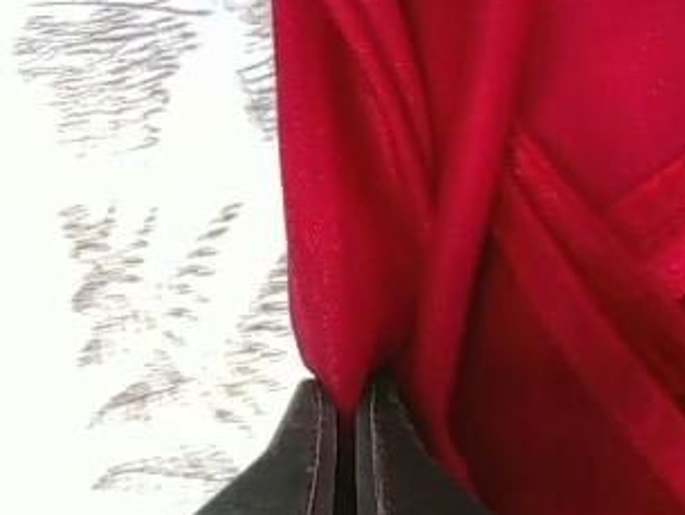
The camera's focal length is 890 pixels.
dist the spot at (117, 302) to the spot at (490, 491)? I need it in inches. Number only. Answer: 3.6
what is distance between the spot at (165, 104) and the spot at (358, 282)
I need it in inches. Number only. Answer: 2.8
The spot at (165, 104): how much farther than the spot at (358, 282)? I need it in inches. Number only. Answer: 1.9
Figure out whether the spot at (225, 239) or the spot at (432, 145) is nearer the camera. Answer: spot at (432, 145)
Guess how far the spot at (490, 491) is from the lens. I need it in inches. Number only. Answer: 5.5
